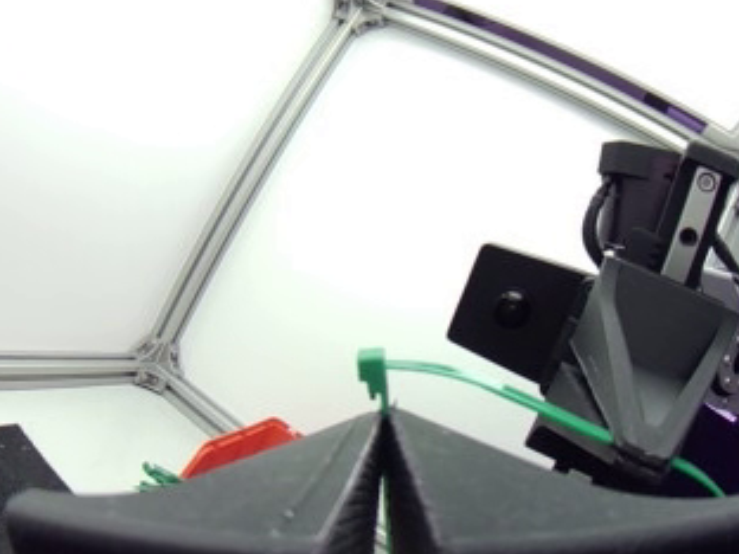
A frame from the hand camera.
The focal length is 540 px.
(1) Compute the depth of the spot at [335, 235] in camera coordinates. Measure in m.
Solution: 0.85 meters
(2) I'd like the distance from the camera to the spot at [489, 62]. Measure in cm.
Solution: 82 centimeters
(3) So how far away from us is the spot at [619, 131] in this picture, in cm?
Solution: 75 centimeters
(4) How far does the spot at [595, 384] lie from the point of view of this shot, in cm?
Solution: 12 centimeters
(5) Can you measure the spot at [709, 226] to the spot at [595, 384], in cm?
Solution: 8 centimeters
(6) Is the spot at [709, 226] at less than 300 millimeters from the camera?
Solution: yes
